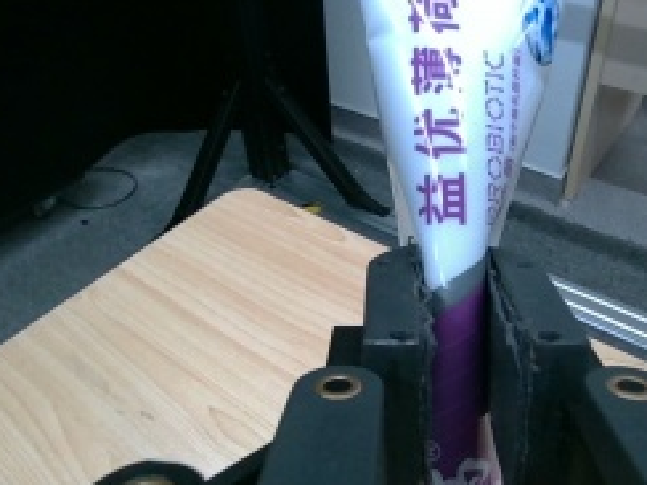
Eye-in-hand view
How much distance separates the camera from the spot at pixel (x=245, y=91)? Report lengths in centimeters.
Close to 142.2 centimeters.
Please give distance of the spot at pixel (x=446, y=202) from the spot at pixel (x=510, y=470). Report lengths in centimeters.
Somewhere around 4.2 centimeters.
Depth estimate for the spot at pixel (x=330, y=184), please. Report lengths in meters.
Its depth is about 1.589 meters.
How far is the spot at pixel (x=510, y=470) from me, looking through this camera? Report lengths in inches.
3.0 inches from the camera.
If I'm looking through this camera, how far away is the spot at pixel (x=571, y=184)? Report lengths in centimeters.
Roughly 136.3 centimeters from the viewpoint.
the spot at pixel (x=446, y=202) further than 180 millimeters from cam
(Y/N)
N
